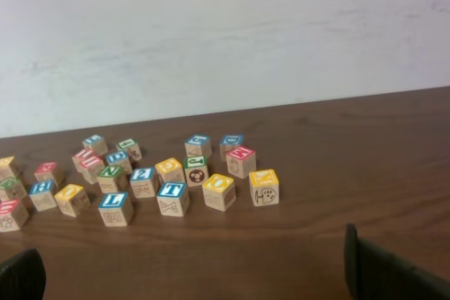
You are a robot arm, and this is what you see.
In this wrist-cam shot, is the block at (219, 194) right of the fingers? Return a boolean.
true
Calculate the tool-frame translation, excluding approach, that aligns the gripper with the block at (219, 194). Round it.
right by 0.04 metres / down by 0.11 metres
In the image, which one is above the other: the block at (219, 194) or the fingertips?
the block at (219, 194)
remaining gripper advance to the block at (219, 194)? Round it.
roughly 0.23 metres
